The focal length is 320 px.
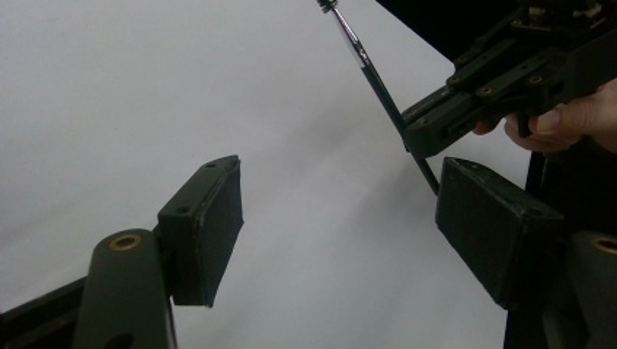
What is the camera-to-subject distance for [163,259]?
6.8cm

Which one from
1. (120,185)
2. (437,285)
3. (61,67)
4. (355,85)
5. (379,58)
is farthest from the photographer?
(379,58)

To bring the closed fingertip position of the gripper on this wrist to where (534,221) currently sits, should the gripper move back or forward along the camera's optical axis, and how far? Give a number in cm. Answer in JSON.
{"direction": "back", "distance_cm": 4.3}

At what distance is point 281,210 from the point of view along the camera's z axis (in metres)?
0.212

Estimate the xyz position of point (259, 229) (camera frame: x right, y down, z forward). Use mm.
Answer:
(-31, 34, 198)

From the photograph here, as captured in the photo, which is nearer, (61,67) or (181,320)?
(181,320)

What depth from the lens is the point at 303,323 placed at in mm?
178

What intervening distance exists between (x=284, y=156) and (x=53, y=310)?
0.186 metres

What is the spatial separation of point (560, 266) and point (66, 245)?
7.48 inches

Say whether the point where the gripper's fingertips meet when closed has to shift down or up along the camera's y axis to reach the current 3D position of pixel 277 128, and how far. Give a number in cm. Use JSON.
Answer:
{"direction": "up", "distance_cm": 3.8}

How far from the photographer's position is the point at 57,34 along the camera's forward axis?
0.212 metres

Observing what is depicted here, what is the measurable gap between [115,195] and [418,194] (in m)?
0.231

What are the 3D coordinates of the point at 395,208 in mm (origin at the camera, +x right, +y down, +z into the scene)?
(71, 28, 259)

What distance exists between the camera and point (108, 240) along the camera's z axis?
0.070 meters

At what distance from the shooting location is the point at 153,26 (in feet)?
0.829

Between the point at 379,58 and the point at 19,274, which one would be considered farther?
the point at 379,58

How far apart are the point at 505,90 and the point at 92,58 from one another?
257mm

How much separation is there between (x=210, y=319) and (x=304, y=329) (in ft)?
0.172

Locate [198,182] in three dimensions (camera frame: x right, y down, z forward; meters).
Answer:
(-0.030, 0.002, 0.086)

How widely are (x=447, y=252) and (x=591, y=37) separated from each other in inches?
6.61

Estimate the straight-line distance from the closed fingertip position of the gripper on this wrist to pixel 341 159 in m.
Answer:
0.153

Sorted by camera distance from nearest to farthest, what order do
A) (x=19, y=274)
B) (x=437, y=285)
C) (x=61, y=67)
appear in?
1. (x=19, y=274)
2. (x=61, y=67)
3. (x=437, y=285)

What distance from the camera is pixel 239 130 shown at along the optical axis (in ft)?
0.766

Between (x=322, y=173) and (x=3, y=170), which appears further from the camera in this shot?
(x=322, y=173)

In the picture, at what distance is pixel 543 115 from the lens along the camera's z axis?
0.589 feet

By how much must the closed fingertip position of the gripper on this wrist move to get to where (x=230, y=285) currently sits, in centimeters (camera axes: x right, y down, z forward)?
(-5.2, 5.9, 6.1)

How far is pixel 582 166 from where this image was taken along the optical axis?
21.9 cm
